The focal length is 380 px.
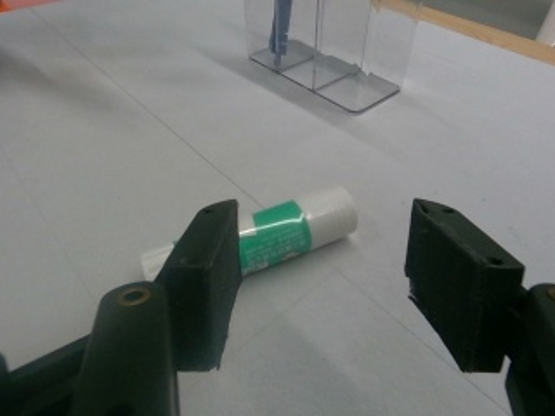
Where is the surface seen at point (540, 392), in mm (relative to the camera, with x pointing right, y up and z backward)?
(44, -31, -61)

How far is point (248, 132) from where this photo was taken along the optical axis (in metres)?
0.25

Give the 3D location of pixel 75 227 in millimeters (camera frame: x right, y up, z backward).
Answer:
(-105, -10, -199)

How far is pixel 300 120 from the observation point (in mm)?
263

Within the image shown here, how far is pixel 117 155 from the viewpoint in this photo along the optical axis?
0.786ft

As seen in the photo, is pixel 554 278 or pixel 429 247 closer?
pixel 429 247

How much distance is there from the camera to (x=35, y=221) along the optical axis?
0.20 metres

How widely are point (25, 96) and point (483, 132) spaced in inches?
13.23

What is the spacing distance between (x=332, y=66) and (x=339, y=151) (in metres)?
0.07

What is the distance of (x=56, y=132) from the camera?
0.845 ft

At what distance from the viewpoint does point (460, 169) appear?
8.92 inches

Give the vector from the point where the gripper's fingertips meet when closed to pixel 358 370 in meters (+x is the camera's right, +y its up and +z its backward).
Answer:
(0.019, -0.057, -0.034)

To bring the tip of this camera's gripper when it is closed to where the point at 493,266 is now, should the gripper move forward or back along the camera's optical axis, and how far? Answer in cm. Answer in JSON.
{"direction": "back", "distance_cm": 4.4}

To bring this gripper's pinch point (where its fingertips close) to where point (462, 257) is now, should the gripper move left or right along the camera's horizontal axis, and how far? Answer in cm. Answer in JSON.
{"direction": "right", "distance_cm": 2.4}

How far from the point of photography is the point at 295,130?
0.26m

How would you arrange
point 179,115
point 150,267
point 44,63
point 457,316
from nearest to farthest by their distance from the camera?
point 457,316, point 150,267, point 179,115, point 44,63

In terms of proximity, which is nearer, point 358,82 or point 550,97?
point 358,82

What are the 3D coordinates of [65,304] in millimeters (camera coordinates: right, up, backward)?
(-93, -42, -168)

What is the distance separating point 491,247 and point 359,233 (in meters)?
0.12

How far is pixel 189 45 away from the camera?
0.35 metres

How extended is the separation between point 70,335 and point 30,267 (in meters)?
0.05

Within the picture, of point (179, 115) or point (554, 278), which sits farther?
point (179, 115)

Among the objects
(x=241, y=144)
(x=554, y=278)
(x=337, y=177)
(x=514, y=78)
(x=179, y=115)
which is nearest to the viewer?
(x=554, y=278)

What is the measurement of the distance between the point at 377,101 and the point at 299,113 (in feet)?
0.19

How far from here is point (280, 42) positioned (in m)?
0.29

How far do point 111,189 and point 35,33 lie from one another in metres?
0.26

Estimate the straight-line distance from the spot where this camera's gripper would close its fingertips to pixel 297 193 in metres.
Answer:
0.10
